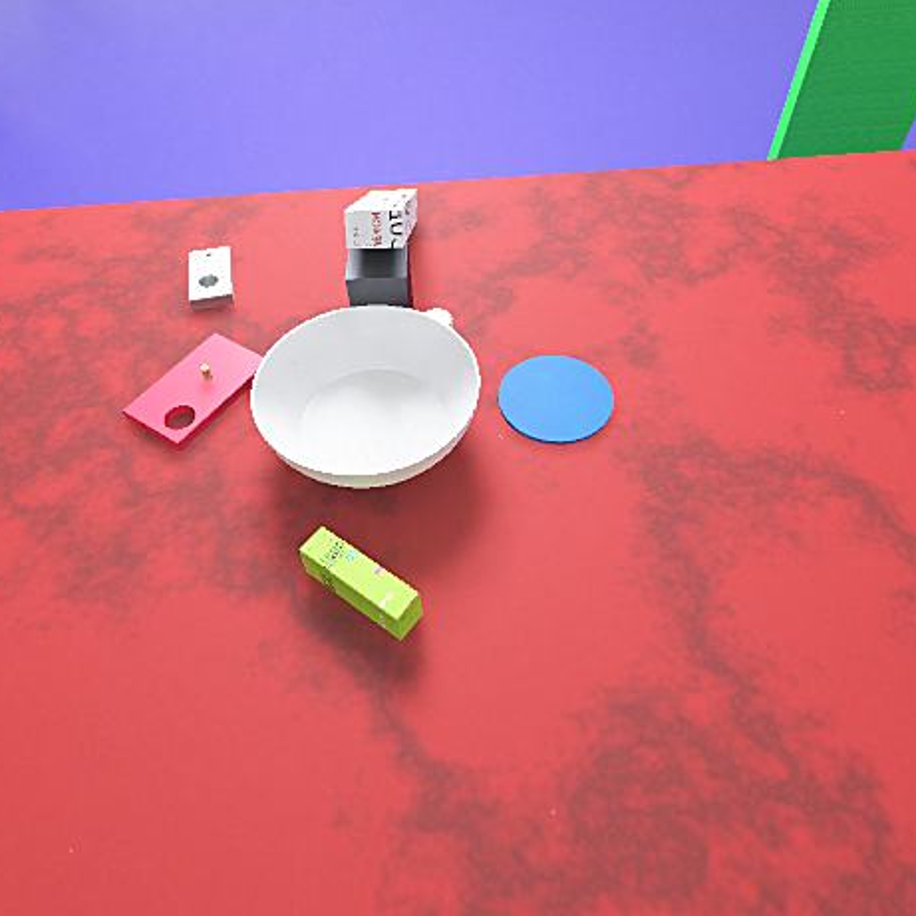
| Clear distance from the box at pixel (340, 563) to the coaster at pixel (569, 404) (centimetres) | 17.2 cm |
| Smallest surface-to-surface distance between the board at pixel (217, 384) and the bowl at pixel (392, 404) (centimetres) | 4.4 cm |
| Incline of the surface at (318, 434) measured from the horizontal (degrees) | 0° |
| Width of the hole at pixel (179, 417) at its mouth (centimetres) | 2.7 cm |
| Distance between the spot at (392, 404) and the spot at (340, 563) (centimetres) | 16.7 cm |
